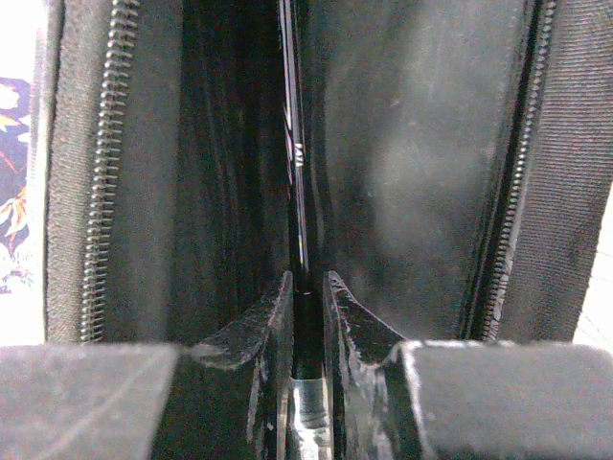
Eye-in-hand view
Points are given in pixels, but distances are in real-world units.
From the spot at pixel x=109, y=444 to the spot at pixel x=338, y=280 it is 105 mm.
Depth-wise, the spot at pixel x=338, y=280 exceeds the spot at pixel x=57, y=407 by 101 mm.
Of the spot at pixel x=311, y=363 and the spot at pixel x=109, y=444, the lower depth value goes to the spot at pixel x=109, y=444.
The spot at pixel x=45, y=413 appears at a camera distance of 30 mm.
In this image, the depth of the spot at pixel x=309, y=338 is roughly 139 mm.
The vector from the spot at pixel x=57, y=407 to the spot at pixel x=45, y=413 has a length of 1 mm.
The depth at the spot at pixel x=341, y=284 is 127 mm.
